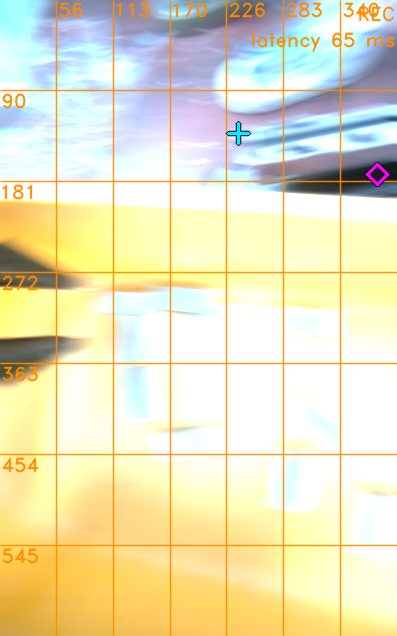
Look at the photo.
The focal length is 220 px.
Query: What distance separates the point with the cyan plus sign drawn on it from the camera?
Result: roughly 13.1 centimetres
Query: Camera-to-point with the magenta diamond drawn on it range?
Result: roughly 10.5 centimetres
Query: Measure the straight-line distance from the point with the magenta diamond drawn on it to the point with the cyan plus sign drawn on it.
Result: roughly 7.4 centimetres
